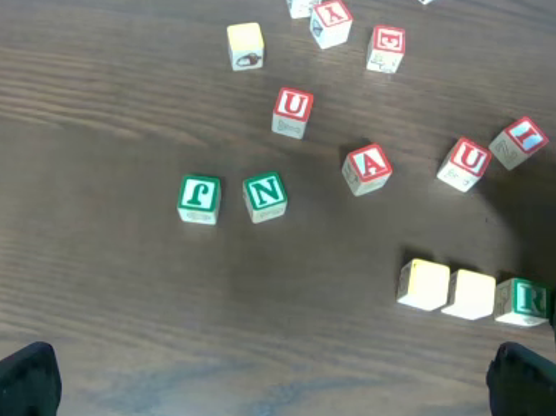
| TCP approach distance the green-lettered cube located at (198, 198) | 266 millimeters |
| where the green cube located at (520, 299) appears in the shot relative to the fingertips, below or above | above |
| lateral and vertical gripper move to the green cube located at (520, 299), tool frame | right by 192 millimeters and down by 148 millimeters |
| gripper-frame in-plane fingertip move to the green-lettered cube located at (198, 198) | left by 57 millimeters and down by 87 millimeters |
